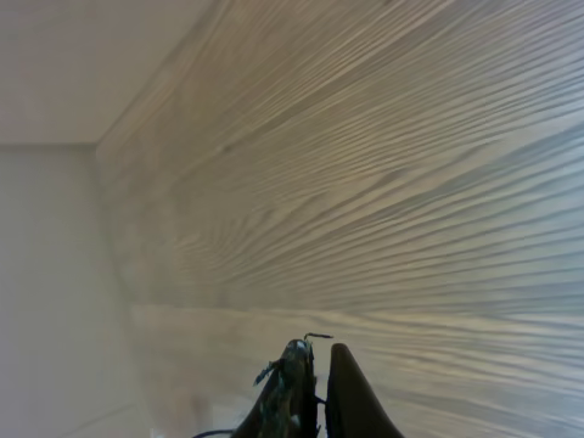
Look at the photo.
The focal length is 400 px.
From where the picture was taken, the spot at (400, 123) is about 0.31 m away.
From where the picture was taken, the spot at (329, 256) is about 0.40 m away.
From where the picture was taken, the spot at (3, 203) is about 0.87 m away.
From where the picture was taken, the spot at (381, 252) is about 0.34 m away.
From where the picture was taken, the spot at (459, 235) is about 0.28 m away.
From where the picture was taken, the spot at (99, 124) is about 0.82 m away.
